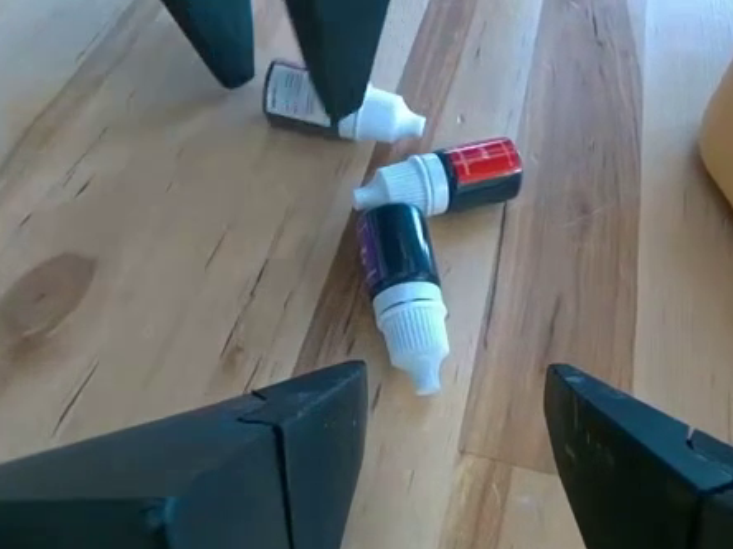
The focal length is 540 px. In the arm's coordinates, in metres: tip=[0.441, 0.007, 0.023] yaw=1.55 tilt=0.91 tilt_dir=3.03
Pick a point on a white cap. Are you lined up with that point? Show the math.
White cap: pixel (408, 305)
Going straight down, the gripper lands at: (442, 424)
Offset right in the image ≈ -0.010 m
Offset up in the image ≈ 0.024 m
Image right, in the arm's axes = (cos(yaw), sin(yaw)) = (cos(1.55), sin(1.55)) = (0.021, 1.000)
Image up, in the arm's axes = (-sin(yaw), cos(yaw)) = (-1.000, 0.021)
Move = offset right · image right + offset up · image up = -0.010 · (0.021, 1.000) + 0.024 · (-1.000, 0.021) = (-0.024, -0.009) m
New position = tip + move = (0.441, 0.007) + (-0.024, -0.009) = (0.417, -0.002) m
Distance to move = √((-0.024)² + (-0.009)²) = 0.026 m
Lined up (within 0.02 m)? 0.026 ≥ 0.02, so no
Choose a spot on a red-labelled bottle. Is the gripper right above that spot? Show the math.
Red-labelled bottle: pixel (463, 177)
Going straight down, the gripper lands at: (442, 424)
Offset right in the image ≈ 0.005 m
Offset up in the image ≈ 0.065 m
Image right, in the arm's axes = (cos(yaw), sin(yaw)) = (cos(1.55), sin(1.55)) = (0.021, 1.000)
Image up, in the arm's axes = (-sin(yaw), cos(yaw)) = (-1.000, 0.021)
Move = offset right · image right + offset up · image up = 0.005 · (0.021, 1.000) + 0.065 · (-1.000, 0.021) = (-0.065, 0.006) m
New position = tip + move = (0.441, 0.007) + (-0.065, 0.006) = (0.376, 0.013) m
Distance to move = √((-0.065)² + 0.006²) = 0.065 m
Lined up (within 0.02 m)? 0.065 ≥ 0.02, so no
